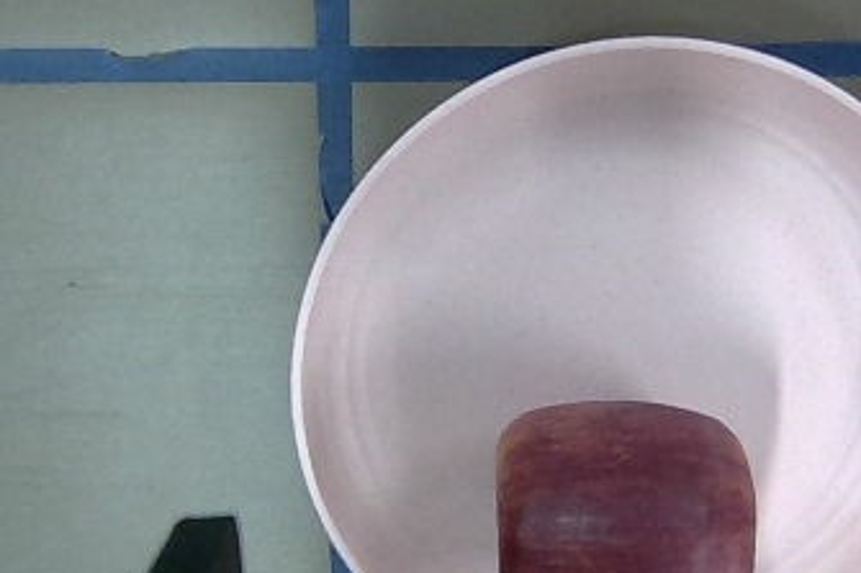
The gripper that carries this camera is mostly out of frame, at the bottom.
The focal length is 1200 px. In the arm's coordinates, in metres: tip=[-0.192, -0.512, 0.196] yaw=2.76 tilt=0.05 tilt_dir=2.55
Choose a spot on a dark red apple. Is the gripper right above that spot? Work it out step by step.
Dark red apple: at (628, 497)
Where the gripper would land: (537, 243)
Gap right in the image ≈ 0.019 m
Gap up in the image ≈ -0.050 m
Image right, in the arm's axes = (cos(yaw), sin(yaw)) = (cos(2.76), sin(2.76)) = (-0.928, 0.372)
Image up, in the arm's axes = (-sin(yaw), cos(yaw)) = (-0.372, -0.928)
Move = gap right × image right + gap up × image up = 0.019 × (-0.928, 0.372) + (-0.050) × (-0.372, -0.928) = (0.001, 0.053) m
Target = tip + move = (-0.192, -0.512) + (0.001, 0.053) = (-0.191, -0.459) m
Distance to move = √(0.001² + 0.053²) = 0.053 m
Lined up (within 0.02 m)? 0.053 ≥ 0.02, so no
